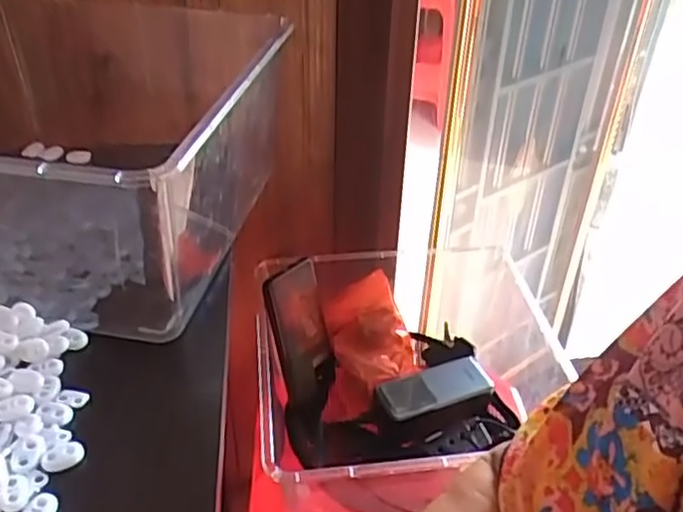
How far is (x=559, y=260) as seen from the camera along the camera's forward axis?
1.170 meters

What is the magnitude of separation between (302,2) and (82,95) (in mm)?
234

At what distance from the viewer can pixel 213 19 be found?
589mm

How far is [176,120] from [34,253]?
331mm

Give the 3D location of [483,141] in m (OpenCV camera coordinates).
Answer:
(0.178, -0.144, 0.844)

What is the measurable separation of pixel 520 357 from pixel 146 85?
32.48 inches

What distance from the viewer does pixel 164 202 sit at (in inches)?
14.97

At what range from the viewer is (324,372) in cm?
78.9

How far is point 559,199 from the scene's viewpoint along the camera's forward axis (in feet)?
3.489

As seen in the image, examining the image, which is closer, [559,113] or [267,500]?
[267,500]

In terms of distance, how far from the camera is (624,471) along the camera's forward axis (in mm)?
253

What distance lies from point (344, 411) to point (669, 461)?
1.913 feet

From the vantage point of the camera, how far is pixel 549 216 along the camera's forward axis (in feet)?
3.504

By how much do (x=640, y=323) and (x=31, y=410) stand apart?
338mm

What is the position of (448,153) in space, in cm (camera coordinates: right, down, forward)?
(12.7, -12.3, 80.5)

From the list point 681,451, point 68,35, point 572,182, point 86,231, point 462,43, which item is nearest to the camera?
point 681,451

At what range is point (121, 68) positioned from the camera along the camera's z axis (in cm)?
70.2

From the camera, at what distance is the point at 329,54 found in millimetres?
721

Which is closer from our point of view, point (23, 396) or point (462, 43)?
point (23, 396)

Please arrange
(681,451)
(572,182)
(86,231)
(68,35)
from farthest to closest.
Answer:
(572,182) → (68,35) → (86,231) → (681,451)

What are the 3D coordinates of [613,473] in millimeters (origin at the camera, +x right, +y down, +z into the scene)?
(104, 83, 258)

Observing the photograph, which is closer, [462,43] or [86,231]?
[86,231]

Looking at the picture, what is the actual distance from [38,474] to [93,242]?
0.594 ft
